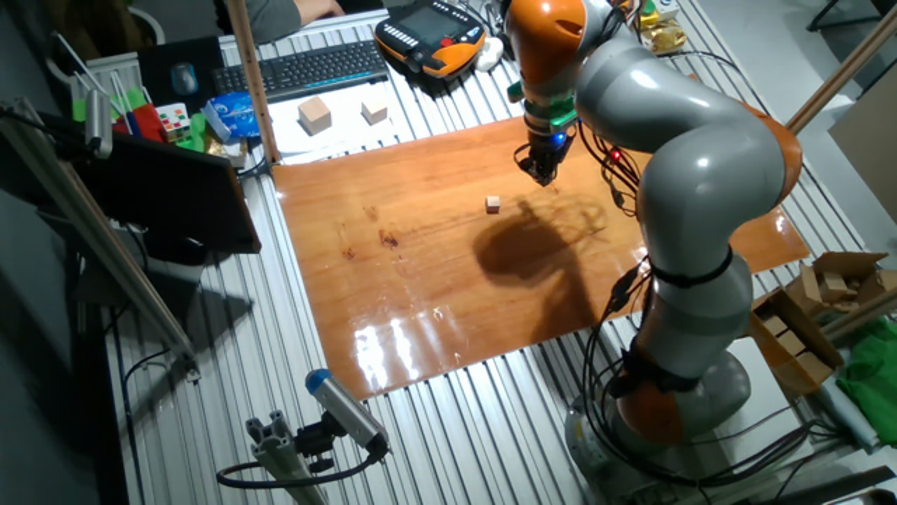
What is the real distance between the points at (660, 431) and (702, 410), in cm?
6.9
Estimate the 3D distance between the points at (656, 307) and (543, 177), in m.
0.47
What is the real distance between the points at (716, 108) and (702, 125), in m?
0.03
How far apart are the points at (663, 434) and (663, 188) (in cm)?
40.3
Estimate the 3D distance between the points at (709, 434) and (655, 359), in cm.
15.3
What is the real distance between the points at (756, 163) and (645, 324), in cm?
30.2
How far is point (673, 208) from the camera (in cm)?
76.0
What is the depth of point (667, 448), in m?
0.97
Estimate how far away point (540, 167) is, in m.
1.31
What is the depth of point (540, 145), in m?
1.22
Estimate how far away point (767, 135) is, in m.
0.78
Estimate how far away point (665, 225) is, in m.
0.78
